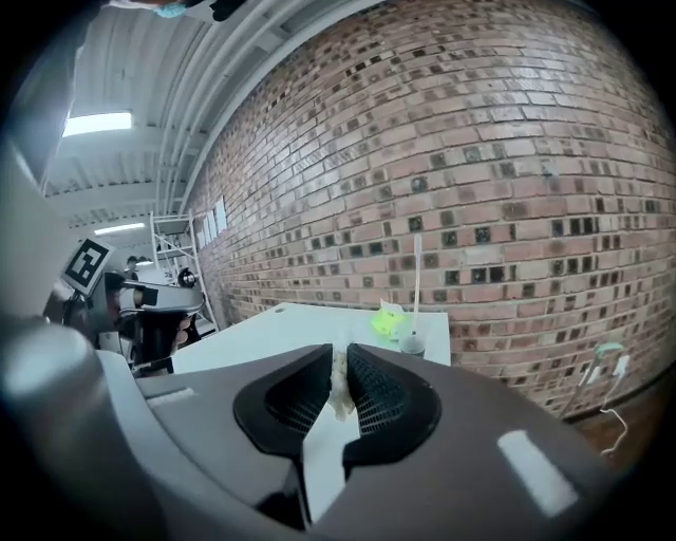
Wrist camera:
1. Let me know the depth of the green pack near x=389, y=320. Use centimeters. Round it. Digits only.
42
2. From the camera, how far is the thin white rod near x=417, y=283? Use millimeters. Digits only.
344
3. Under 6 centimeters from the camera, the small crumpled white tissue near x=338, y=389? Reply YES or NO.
NO
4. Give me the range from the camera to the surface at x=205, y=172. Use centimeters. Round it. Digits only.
135
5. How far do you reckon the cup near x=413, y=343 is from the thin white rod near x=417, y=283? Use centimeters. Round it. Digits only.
13
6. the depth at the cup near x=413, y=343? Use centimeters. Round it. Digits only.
29
